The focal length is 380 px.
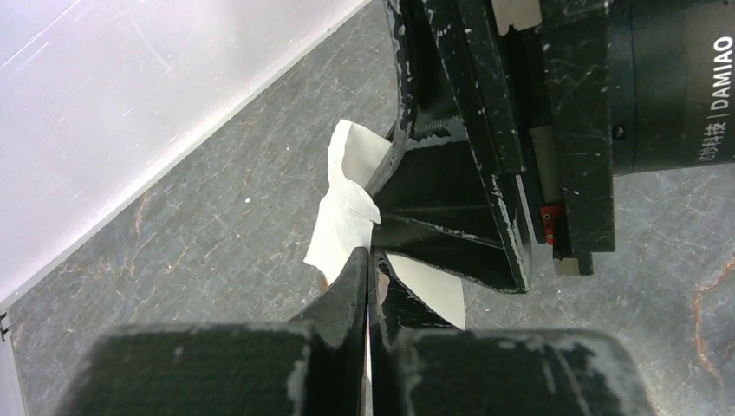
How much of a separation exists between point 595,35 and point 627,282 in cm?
41.5

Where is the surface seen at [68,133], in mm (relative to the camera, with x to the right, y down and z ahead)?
(-426, -105, 518)

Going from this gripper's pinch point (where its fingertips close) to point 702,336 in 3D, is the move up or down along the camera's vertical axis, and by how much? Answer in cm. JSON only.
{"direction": "down", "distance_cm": 10.5}

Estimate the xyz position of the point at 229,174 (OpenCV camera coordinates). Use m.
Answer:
(-0.225, -0.054, 0.584)

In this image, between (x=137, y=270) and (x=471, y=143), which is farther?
(x=137, y=270)

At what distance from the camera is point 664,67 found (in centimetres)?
7.5

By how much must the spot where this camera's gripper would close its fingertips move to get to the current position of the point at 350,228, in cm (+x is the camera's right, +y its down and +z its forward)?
(-0.7, -1.1, 0.3)

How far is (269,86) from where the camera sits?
0.61 m

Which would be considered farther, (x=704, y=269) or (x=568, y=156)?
(x=704, y=269)

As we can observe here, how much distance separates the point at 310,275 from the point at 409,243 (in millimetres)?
371

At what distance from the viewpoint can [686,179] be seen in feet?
1.32

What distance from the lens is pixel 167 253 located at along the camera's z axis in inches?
22.58

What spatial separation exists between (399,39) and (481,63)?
0.02 meters

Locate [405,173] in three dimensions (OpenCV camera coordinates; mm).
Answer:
(10, -11, 121)

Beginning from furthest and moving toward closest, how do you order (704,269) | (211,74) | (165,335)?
(211,74), (704,269), (165,335)

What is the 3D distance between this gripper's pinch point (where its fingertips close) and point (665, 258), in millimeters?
390

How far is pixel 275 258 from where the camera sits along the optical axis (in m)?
0.52

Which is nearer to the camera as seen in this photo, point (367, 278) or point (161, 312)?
point (367, 278)

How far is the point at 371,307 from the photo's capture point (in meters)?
0.09

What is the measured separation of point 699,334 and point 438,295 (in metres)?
0.36

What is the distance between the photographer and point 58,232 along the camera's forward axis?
0.62m

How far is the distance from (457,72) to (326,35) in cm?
60.4

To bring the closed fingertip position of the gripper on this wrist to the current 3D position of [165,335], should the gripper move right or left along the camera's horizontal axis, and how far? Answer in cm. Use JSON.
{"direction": "left", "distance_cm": 1.7}

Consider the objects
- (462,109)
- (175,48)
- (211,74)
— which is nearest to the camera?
(462,109)

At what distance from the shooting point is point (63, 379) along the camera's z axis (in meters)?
0.56

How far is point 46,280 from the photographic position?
0.63m

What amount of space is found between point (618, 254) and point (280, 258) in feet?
1.34
